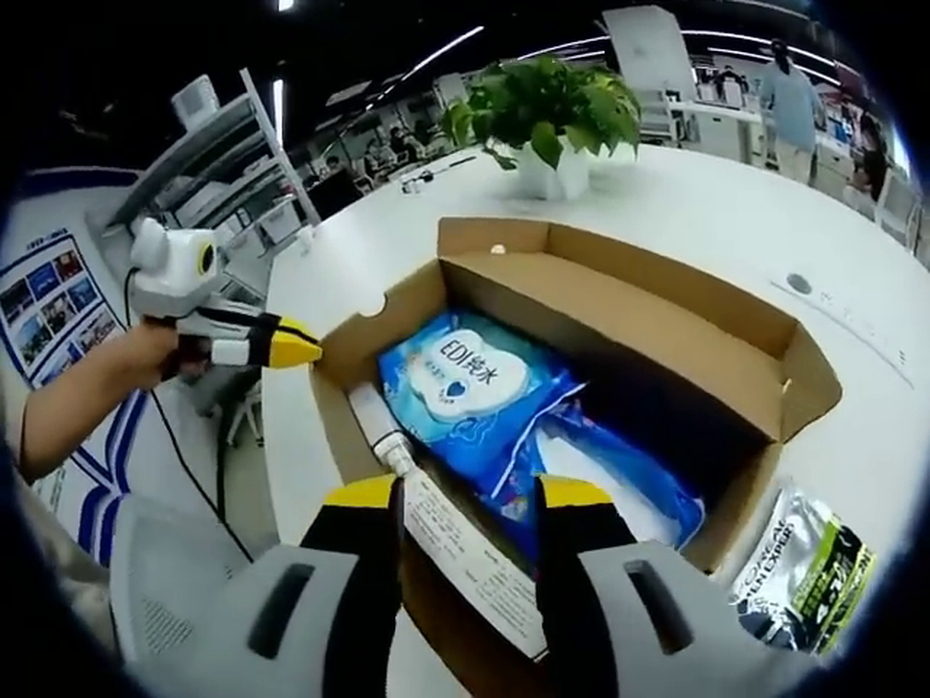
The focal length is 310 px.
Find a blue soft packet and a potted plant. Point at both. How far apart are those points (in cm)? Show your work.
Blue soft packet: at (470, 384), depth ≈ 21.5 cm
Potted plant: at (554, 109), depth ≈ 36.9 cm
Difference in the image plane ≈ 42.4 cm
Depth difference = 36.9 − 21.5 = 15.4 cm
Distance = √(difference in the image plane² + depth difference²) = √(42.4² + 15.4²) = 45.1 cm
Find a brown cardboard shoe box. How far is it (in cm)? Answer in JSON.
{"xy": [699, 370], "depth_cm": 12.1}
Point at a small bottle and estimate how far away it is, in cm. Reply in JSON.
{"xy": [385, 436], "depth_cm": 22.6}
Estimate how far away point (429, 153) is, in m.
4.64
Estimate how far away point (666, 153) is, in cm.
59.9
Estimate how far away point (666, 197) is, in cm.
41.7
